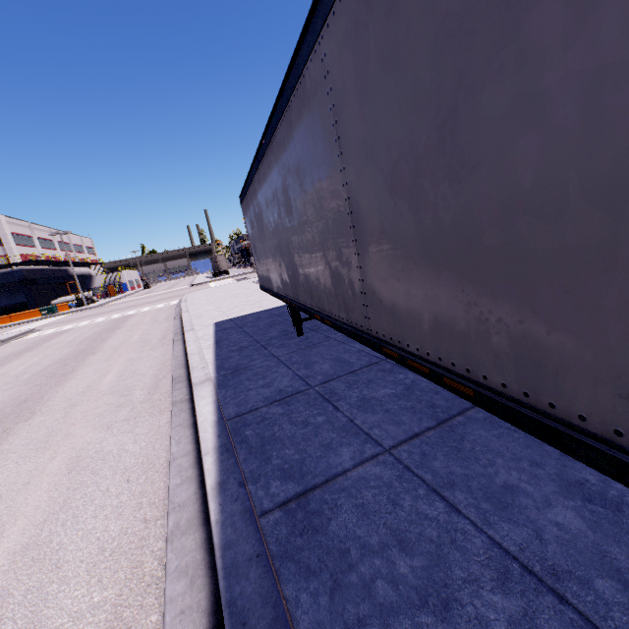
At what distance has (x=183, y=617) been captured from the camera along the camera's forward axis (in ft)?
6.68

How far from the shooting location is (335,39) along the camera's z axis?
7.45 ft

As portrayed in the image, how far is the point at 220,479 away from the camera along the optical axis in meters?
2.94

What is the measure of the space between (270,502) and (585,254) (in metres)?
2.63

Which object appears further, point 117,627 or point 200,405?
point 200,405

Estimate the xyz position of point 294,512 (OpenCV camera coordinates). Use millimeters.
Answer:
(-156, 1529, 2428)

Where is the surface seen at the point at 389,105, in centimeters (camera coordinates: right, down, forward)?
(45, -126, 189)

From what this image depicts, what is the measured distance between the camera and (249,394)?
4688mm

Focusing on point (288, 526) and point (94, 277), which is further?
point (94, 277)

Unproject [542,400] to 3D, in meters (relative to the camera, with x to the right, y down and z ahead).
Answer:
(1.02, 0.39, 1.42)

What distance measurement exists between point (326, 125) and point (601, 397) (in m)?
2.70

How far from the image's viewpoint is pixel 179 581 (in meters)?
2.28

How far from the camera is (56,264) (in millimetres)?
58000

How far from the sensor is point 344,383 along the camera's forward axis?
14.4 ft

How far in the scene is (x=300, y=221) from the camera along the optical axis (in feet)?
13.8

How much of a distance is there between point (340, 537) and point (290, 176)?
3.90 metres

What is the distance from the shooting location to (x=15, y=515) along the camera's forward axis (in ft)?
11.4

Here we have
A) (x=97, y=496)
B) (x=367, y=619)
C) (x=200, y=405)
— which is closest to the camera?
(x=367, y=619)

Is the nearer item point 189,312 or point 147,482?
point 147,482

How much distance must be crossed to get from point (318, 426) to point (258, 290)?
51.2ft

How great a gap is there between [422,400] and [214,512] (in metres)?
2.37

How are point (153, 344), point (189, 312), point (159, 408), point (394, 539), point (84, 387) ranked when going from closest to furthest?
1. point (394, 539)
2. point (159, 408)
3. point (84, 387)
4. point (153, 344)
5. point (189, 312)

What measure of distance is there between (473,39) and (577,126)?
0.61 m
